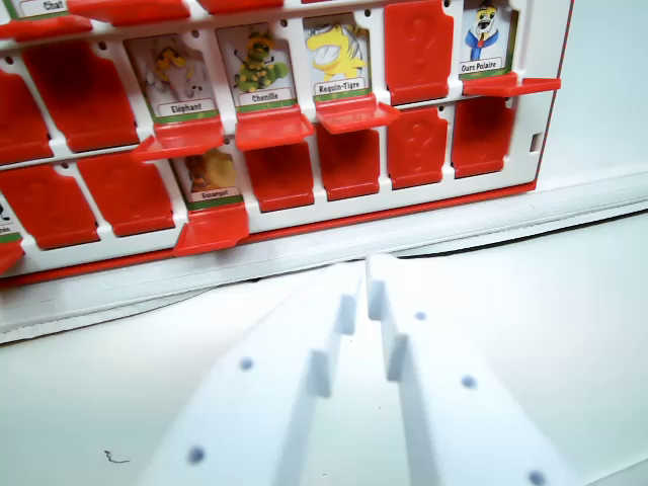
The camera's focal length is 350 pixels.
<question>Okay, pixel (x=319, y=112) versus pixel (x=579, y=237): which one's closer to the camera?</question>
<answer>pixel (x=319, y=112)</answer>
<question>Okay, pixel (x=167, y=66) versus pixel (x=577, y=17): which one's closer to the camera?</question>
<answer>pixel (x=167, y=66)</answer>
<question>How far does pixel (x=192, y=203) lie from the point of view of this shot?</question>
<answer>approximately 0.163m</answer>
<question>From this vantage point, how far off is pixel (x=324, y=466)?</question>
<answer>approximately 0.168m</answer>
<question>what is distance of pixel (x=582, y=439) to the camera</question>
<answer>approximately 0.174m</answer>
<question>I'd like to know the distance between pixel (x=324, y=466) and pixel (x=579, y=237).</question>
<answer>approximately 0.187m</answer>
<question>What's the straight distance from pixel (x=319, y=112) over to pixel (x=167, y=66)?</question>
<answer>approximately 0.059m</answer>
